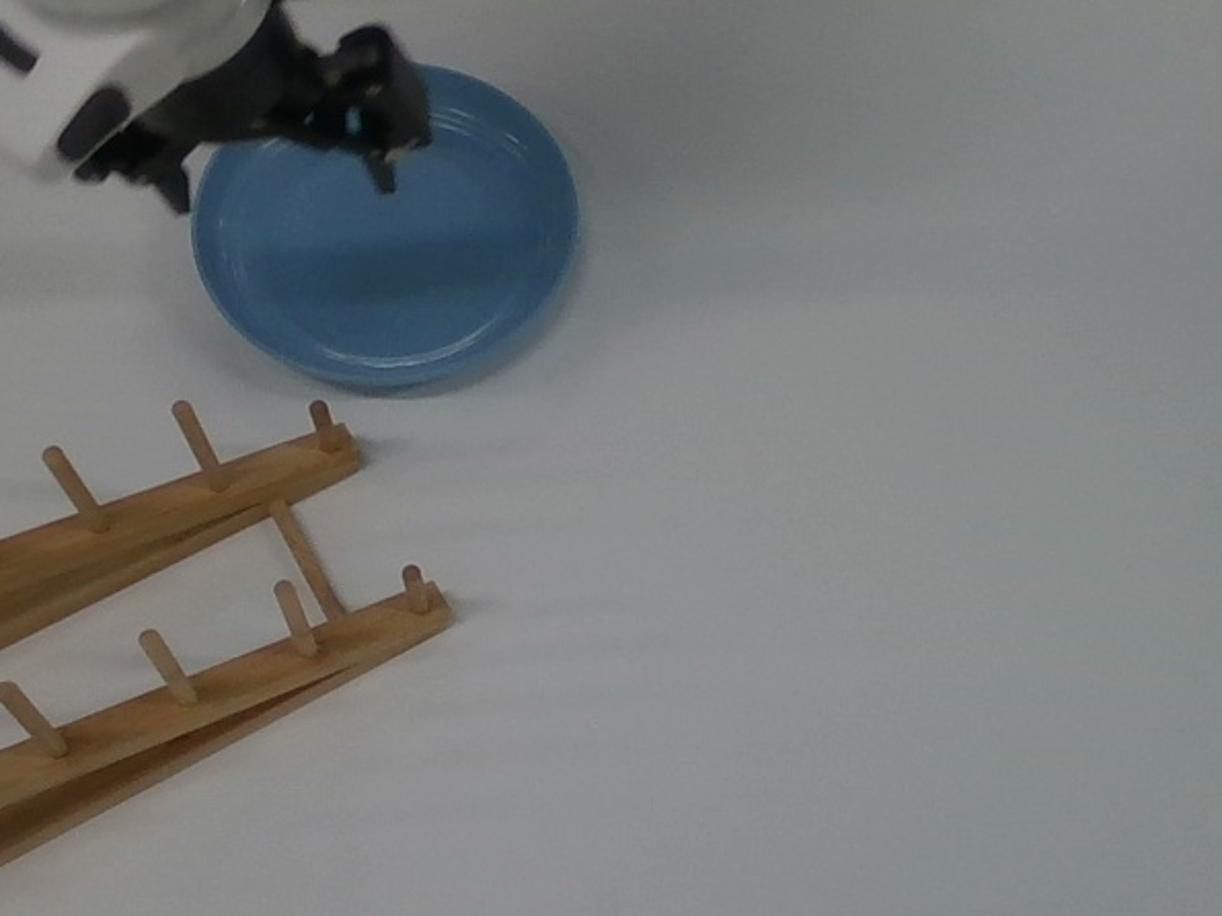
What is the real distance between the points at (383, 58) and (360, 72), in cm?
1.2
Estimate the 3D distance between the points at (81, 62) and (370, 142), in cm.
17.2
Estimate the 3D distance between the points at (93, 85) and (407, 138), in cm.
17.7
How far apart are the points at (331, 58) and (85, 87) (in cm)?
13.4
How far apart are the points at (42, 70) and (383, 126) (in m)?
0.180
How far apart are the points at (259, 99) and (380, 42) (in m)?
0.062
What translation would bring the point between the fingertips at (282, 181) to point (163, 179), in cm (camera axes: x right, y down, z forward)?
-4.4, 0.5, -3.5
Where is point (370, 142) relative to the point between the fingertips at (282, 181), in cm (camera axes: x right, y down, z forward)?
5.0, -0.7, -5.4
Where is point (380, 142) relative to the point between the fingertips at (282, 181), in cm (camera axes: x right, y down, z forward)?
5.4, -0.8, -5.0
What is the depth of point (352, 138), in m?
0.775
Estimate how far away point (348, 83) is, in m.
0.745
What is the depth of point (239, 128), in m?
0.708
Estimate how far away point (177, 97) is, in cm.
67.7
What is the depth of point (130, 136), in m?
0.787
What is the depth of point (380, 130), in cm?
78.1
